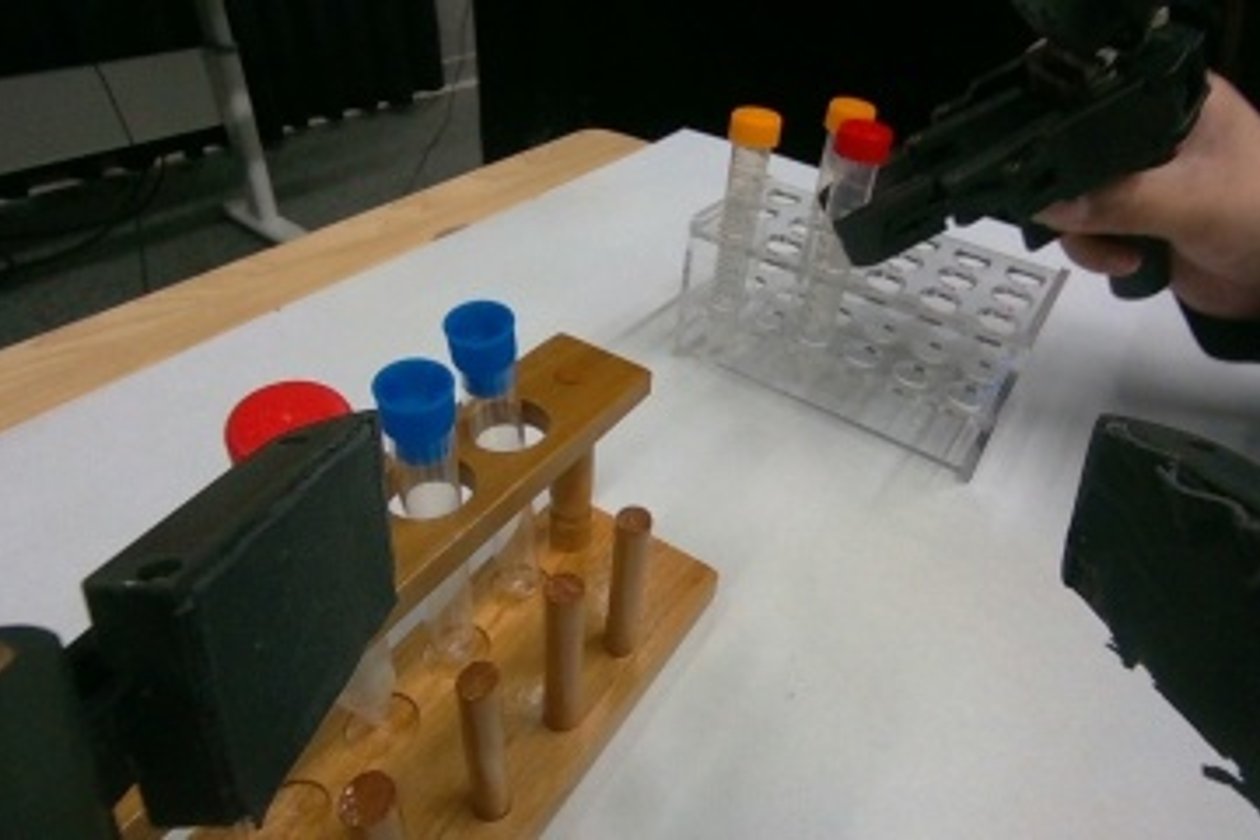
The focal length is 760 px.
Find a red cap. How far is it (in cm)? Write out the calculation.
Location: (285, 407)
Edges: (225, 435), (327, 389)
Span in the image = √((327 − 225)² + (435 − 389)²) = 112 px
Real span ≈ 1.9 cm
Distance = focal length × real span ÷ span in the image = 760 × 1.9 ÷ 112 = 12.9 cm
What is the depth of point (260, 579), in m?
0.07
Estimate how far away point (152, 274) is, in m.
1.56
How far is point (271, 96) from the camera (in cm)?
207.3
